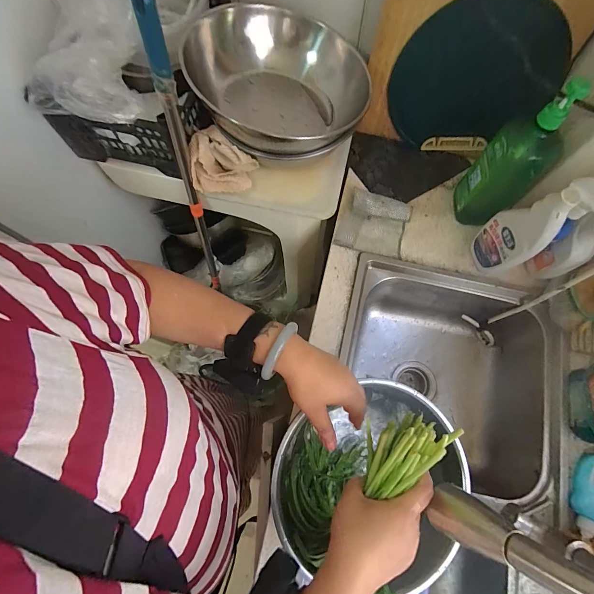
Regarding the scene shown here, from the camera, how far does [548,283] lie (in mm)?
631

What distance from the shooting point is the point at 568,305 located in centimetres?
60.6

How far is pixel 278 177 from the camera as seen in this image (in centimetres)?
63.0

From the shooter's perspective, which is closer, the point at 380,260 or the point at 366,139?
the point at 380,260

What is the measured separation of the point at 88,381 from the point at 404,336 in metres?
0.708

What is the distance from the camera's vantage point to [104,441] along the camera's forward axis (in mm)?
247

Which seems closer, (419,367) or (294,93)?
(294,93)

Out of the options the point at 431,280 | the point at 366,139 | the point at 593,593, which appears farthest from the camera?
the point at 366,139

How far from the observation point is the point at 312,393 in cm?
35.5

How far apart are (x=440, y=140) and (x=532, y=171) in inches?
9.35

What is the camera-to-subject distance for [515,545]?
25.5cm

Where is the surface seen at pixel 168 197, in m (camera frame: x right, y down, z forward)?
(-0.277, -0.214, 0.699)

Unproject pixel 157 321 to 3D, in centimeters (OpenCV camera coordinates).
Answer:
(-16.1, 3.0, 36.6)

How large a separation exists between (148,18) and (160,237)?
26.22 inches

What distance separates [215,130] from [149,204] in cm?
45.9

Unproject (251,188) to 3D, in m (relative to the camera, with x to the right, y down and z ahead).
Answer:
(-0.085, -0.206, 0.618)

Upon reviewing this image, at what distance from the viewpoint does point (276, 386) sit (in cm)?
109.9

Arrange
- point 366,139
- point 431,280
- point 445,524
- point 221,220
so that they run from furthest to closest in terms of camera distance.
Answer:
point 221,220 > point 366,139 > point 431,280 > point 445,524

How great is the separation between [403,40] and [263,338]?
1.992ft

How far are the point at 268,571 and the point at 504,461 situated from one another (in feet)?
1.921

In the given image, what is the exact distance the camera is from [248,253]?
1.043 m

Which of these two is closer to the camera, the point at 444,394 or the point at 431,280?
the point at 431,280

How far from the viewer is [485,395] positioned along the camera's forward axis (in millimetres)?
735
